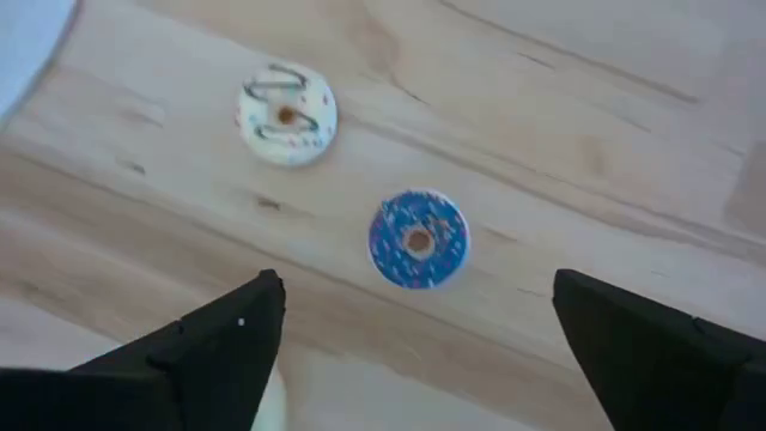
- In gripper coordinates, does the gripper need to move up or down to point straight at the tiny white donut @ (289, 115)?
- Up
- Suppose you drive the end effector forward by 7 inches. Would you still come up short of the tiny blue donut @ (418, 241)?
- No
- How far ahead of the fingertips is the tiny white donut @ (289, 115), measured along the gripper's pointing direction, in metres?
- 0.095 metres
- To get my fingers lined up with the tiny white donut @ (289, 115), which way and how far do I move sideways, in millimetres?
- Left 56 millimetres
